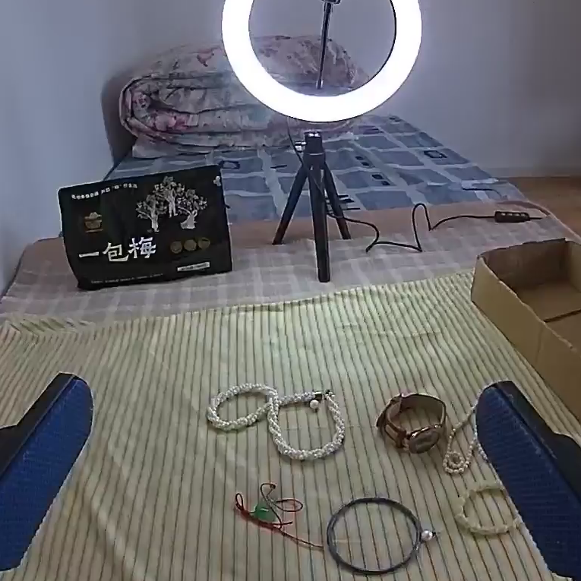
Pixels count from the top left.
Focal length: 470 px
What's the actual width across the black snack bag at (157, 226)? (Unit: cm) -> 14.6
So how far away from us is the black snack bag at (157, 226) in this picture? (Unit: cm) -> 63.0
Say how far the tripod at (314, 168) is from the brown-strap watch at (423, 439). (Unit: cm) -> 40.1
